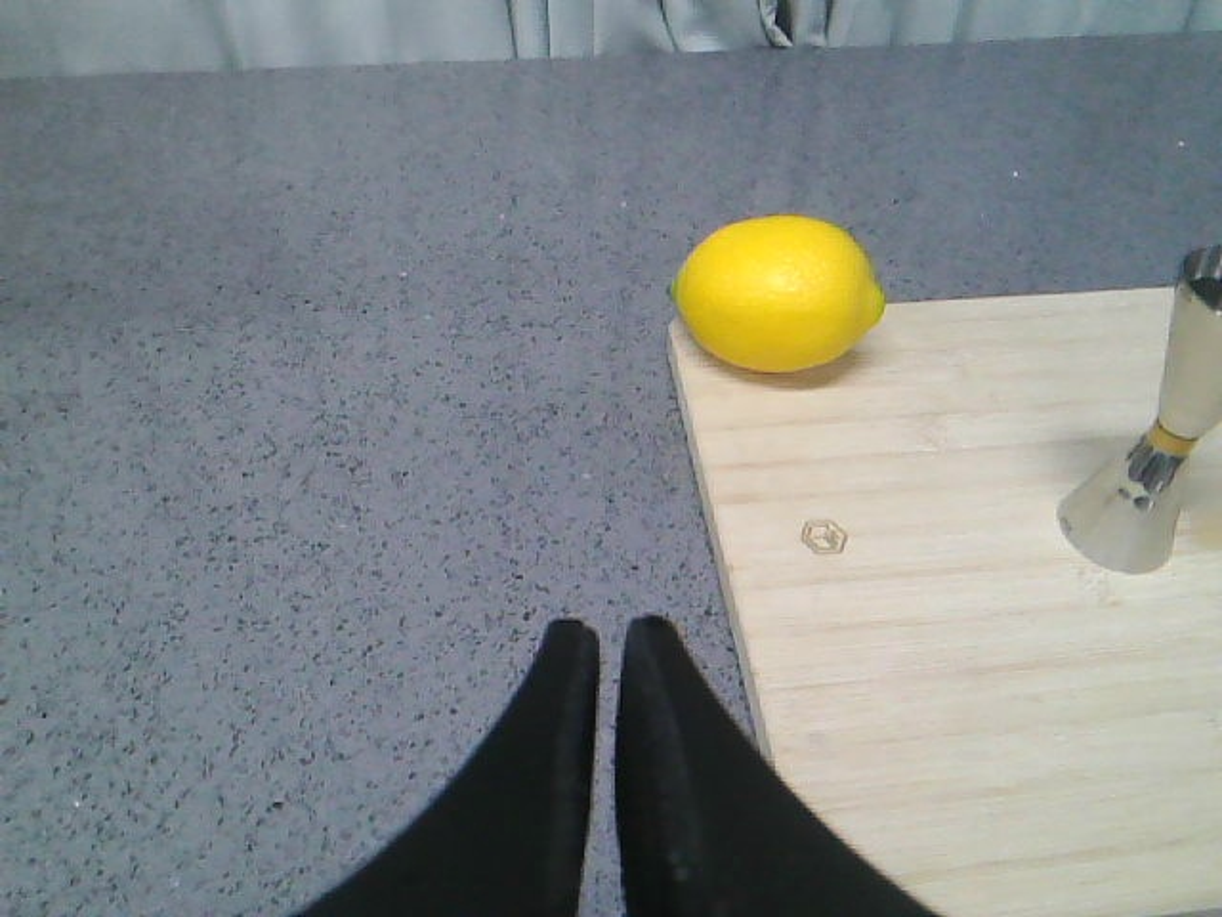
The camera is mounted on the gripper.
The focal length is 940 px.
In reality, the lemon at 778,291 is three inches wide.
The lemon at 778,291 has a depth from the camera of fifteen inches.
